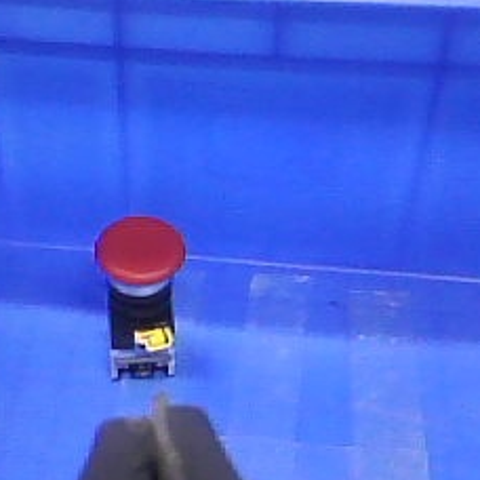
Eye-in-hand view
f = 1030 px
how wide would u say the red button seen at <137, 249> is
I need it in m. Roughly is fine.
around 0.04 meters
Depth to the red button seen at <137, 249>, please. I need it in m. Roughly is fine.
around 0.44 meters
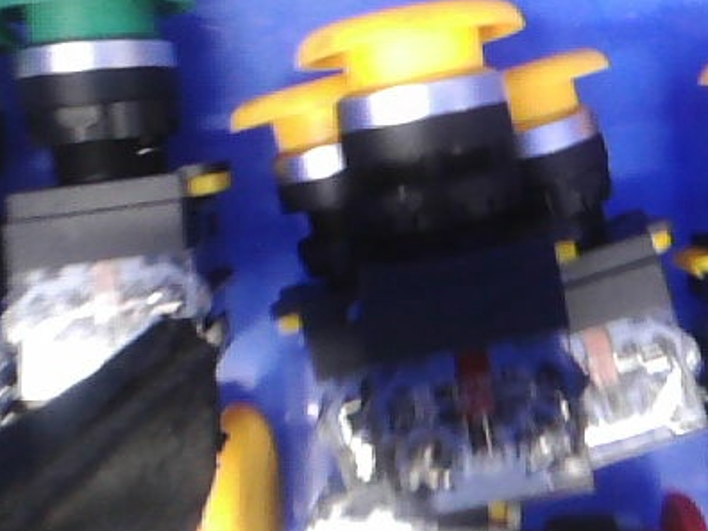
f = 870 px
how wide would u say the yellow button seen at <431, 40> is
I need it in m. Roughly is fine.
around 0.01 meters
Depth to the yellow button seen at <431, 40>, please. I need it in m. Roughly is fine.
around 0.14 meters
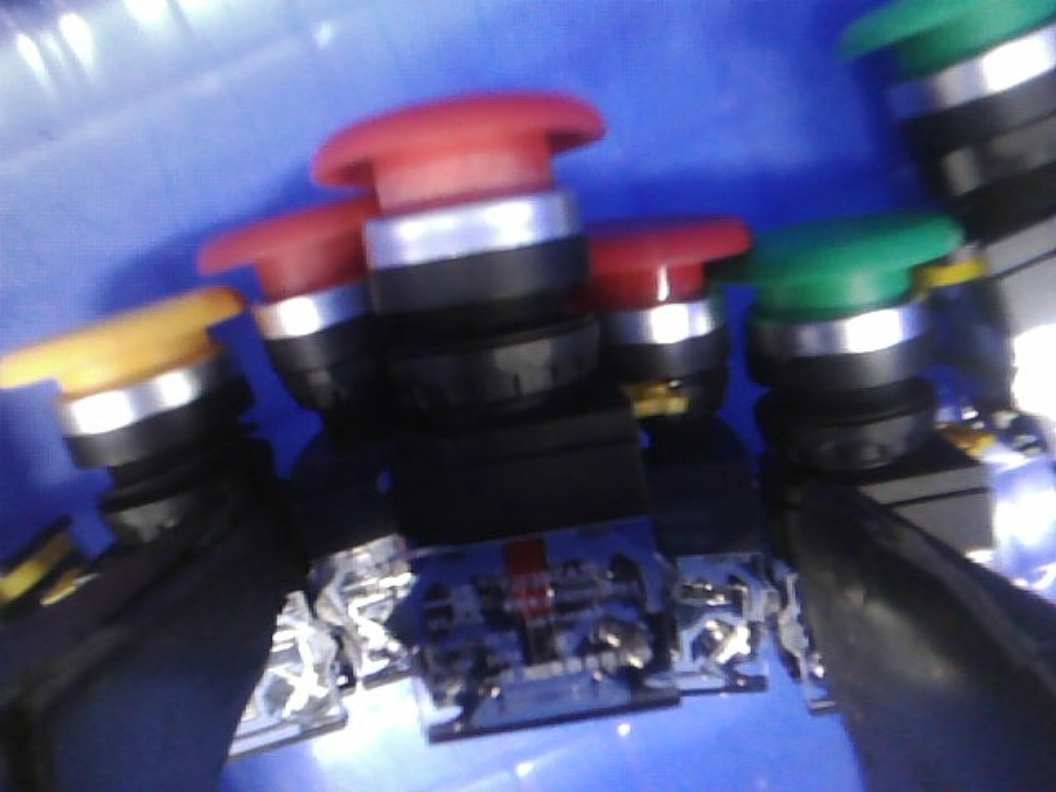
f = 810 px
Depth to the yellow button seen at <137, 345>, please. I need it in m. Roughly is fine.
around 0.12 meters
